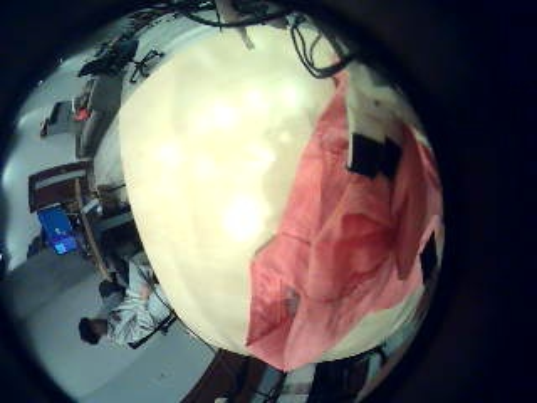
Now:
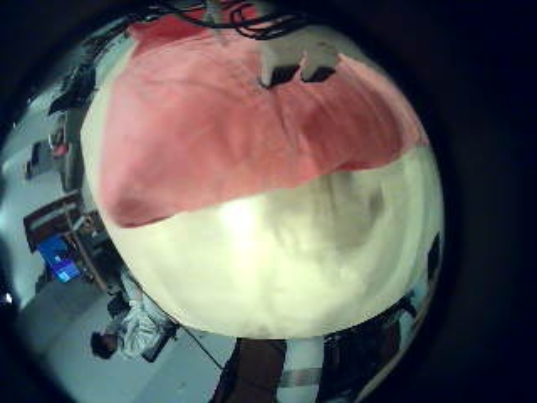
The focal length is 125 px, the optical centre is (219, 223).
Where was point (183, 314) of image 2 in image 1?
[211, 336]
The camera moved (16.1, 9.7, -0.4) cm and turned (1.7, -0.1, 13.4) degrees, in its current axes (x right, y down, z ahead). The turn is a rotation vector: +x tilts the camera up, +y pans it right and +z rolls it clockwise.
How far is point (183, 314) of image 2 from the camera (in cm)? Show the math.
Match in image 1: (211, 336)
Lens distortion: too large to triangulate
Depth by eye ≈ 29.7 cm
